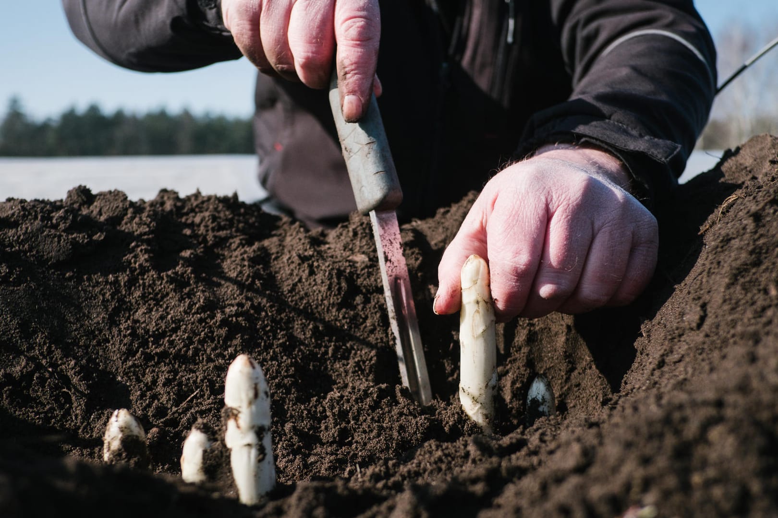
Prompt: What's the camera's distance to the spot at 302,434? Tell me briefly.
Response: The depth is 11.7 inches.

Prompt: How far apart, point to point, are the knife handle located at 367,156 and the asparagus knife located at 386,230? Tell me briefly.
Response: It's about 1.6 inches.

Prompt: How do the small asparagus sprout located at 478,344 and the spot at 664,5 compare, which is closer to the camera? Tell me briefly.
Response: Going with the small asparagus sprout located at 478,344.

